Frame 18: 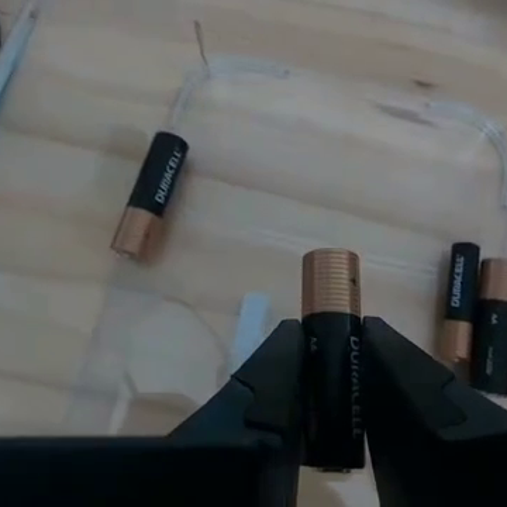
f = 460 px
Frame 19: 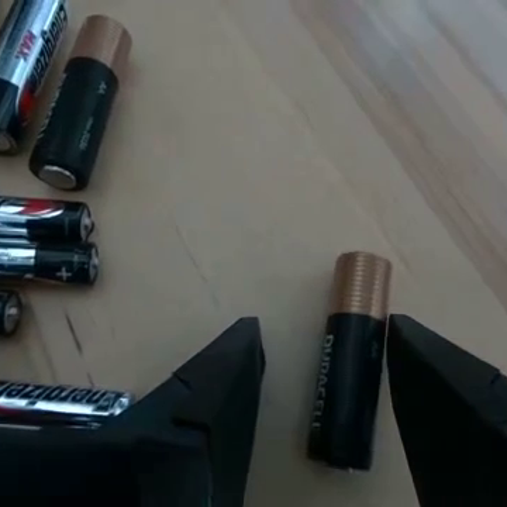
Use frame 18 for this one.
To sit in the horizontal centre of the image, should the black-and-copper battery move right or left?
Left
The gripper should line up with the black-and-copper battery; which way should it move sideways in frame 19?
Left
